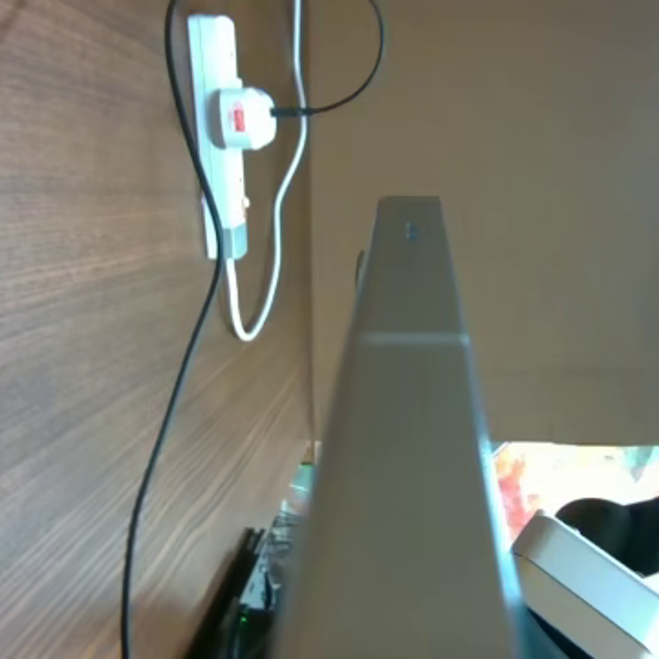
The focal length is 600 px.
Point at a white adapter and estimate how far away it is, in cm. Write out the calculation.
Pixel: (233, 107)
Opposite edges: (197, 138), (276, 132)
Span in pixels = sqrt((276 - 197)^2 + (138 - 132)^2) = 79 px
Physical span ≈ 6.5 cm
Distance = focal length * physical span / span in pixels = 600 * 6.5 / 79 = 49.4 cm
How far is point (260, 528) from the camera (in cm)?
74.1
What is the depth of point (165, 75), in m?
0.436
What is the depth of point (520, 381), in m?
1.030
